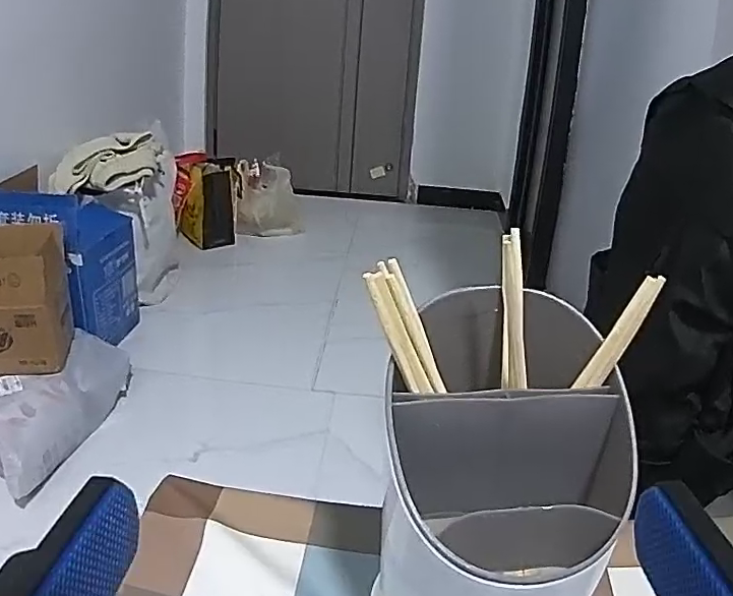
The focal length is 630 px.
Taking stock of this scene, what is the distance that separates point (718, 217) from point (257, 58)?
225.0cm

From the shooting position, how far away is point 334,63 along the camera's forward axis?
2362 millimetres

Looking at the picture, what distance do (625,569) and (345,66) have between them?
230.1cm

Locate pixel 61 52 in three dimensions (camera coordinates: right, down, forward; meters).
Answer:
(-0.787, -0.636, 1.393)

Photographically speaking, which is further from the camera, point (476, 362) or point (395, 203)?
point (395, 203)

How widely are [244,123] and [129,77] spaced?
69.7 cm

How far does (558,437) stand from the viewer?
0.28m

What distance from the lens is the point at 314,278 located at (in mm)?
1781

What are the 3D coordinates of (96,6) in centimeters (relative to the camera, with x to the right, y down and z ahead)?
(-77.0, -83.0, 152.7)

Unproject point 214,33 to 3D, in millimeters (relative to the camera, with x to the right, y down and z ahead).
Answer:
(-614, -1063, 2307)

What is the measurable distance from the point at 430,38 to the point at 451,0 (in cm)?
17.4

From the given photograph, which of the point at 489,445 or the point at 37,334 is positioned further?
the point at 37,334

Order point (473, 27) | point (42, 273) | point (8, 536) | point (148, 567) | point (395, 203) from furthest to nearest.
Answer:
point (395, 203) → point (473, 27) → point (42, 273) → point (8, 536) → point (148, 567)

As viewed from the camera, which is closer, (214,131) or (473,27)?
(473,27)

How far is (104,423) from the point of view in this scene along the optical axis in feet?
3.59

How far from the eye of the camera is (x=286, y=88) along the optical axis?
242.0 cm

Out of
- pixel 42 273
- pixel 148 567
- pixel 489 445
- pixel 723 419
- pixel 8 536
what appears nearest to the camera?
pixel 489 445

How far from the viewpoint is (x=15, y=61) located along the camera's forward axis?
1.20m

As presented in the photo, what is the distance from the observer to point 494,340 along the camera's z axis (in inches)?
11.68

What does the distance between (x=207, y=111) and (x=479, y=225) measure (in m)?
1.19

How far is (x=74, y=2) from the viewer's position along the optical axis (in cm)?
140.6

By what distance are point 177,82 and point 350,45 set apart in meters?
0.69

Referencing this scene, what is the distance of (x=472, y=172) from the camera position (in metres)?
2.50
